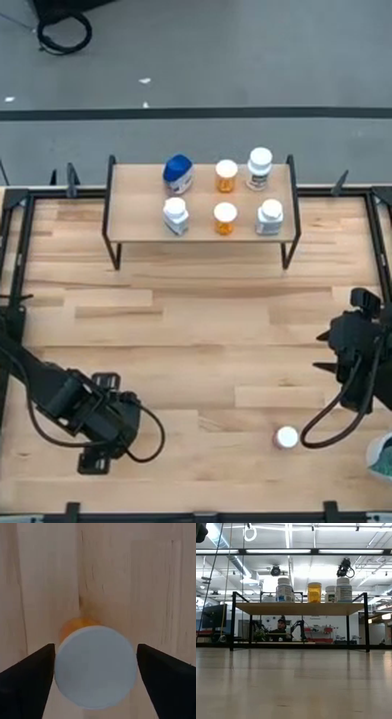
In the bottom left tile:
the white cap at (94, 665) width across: 44 millimetres
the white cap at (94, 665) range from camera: 93 millimetres
